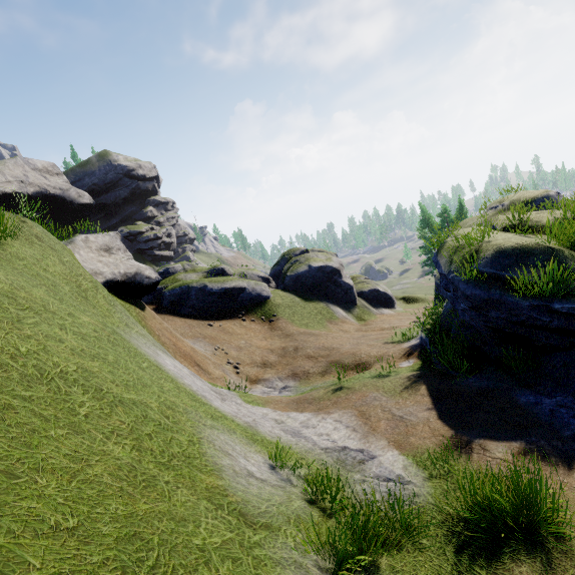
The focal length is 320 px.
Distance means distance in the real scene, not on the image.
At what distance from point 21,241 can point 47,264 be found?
866 millimetres

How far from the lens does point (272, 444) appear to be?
6761mm

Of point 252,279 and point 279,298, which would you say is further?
point 252,279

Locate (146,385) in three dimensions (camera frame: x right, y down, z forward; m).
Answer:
(-2.32, 1.62, 5.29)

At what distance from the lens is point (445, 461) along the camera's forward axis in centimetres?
538

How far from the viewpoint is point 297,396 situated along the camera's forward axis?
35.5 ft

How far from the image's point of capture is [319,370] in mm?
13464

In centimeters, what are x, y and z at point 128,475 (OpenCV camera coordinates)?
(-161, 191, 325)

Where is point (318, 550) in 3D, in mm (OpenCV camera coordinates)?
(393, 3384, 4098)

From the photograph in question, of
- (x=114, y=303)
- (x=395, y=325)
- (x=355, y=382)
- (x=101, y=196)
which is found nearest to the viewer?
(x=114, y=303)

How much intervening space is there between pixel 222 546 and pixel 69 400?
91.4 inches

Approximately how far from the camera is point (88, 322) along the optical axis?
6076 millimetres

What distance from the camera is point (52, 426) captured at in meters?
3.23

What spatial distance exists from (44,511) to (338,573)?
324cm

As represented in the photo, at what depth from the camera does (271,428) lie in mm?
7796

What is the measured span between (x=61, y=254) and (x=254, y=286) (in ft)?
42.9

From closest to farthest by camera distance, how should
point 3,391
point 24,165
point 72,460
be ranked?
point 72,460
point 3,391
point 24,165

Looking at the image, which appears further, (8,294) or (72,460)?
(8,294)

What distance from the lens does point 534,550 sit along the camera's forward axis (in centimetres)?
376

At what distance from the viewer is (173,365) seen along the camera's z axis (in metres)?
8.39

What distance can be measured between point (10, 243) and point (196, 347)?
8.48 meters

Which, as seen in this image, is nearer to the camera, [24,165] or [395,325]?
[395,325]

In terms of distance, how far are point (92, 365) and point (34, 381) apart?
3.57 ft
